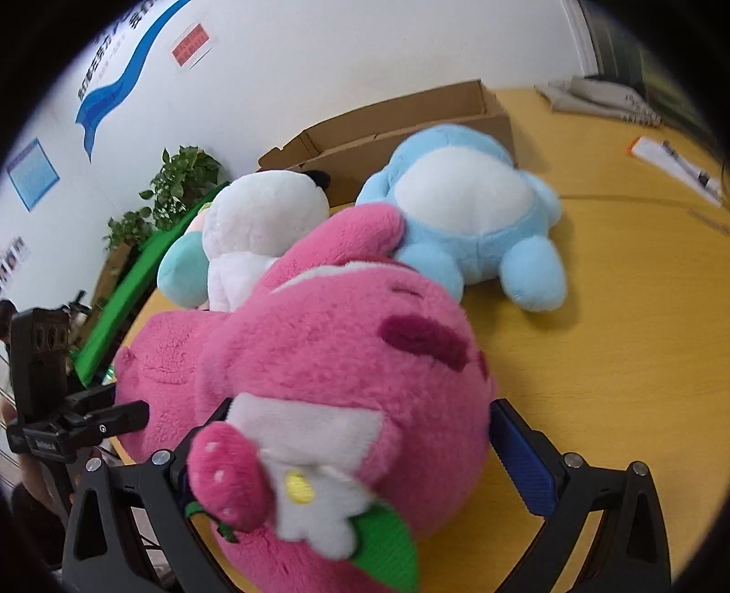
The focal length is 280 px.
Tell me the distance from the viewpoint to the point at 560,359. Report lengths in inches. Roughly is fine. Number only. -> 6
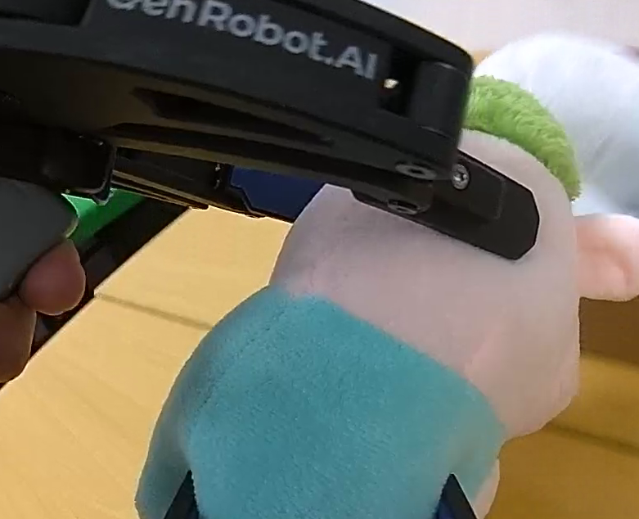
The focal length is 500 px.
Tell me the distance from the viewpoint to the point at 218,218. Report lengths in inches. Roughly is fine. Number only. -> 23
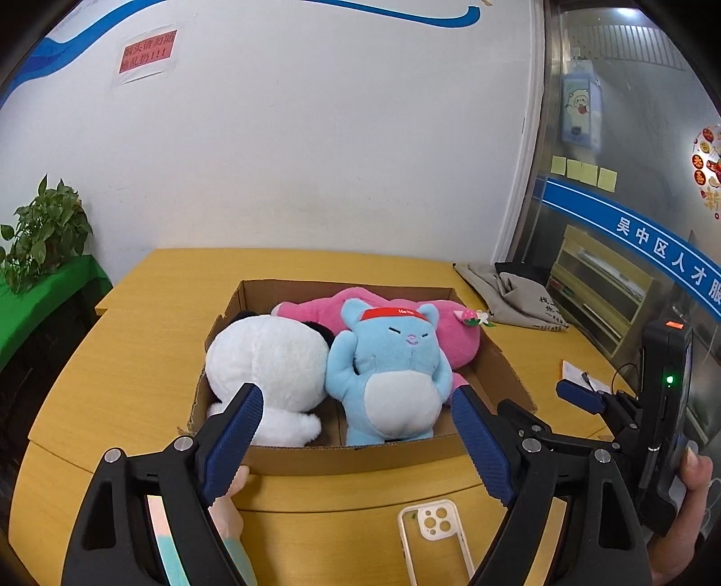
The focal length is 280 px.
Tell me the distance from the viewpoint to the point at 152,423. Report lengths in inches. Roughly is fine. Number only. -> 12
